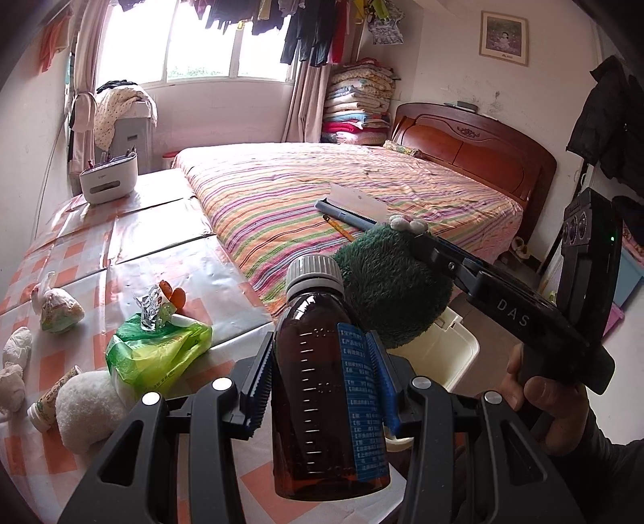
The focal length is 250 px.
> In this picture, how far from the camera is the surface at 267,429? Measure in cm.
That's 18.5 centimeters.
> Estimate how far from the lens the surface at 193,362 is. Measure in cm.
22.4 centimeters.
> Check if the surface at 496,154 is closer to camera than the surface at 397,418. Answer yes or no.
no
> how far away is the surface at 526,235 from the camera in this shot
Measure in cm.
Maybe 149.1 centimeters.
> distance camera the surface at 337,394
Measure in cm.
Maybe 7.9 centimeters.
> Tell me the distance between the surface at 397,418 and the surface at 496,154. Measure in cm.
The distance is about 226.0 centimeters.
